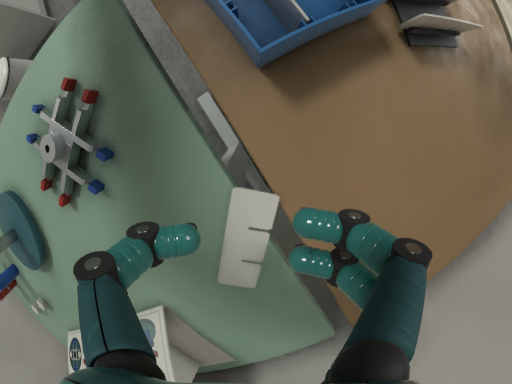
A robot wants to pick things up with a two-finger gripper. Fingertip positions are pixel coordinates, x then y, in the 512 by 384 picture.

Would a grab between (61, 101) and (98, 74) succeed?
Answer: No

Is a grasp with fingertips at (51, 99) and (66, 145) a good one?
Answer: No

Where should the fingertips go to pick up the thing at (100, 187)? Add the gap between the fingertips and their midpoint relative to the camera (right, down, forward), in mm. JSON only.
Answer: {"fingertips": [[46, 129], [86, 157]], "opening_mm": 85, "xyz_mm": [-228, -59, 183]}

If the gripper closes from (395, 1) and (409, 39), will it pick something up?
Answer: No

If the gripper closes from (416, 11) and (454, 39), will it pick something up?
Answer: No

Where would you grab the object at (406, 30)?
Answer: [[445, 14], [463, 42]]

